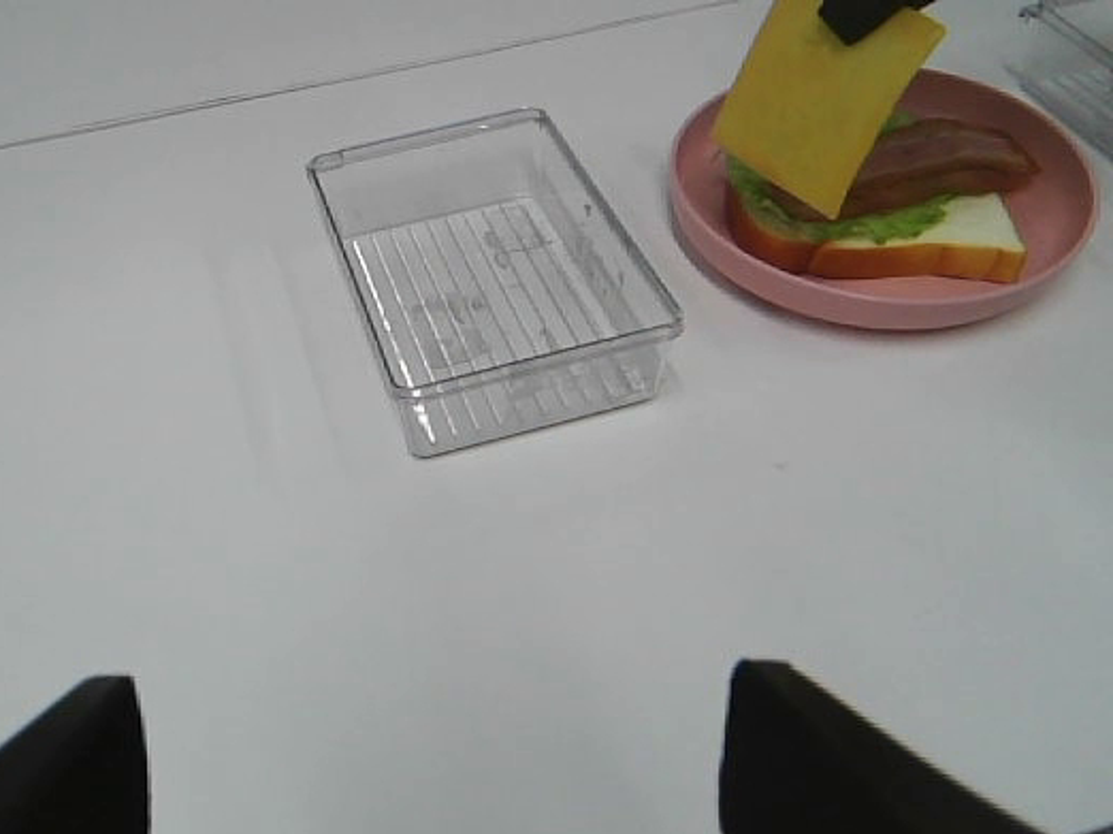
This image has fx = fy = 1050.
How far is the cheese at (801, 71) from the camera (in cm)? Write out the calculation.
Real size ≈ 7.1 cm
Endpoints: (754, 43), (884, 121)
Apparent size = √((884 − 754)² + (121 − 43)²) = 152 px
Depth = focal length × real size ÷ apparent size = 1050 × 7.1 ÷ 152 = 49.0 cm
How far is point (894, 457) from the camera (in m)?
0.462
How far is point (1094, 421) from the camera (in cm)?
46.8
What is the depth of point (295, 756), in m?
0.386
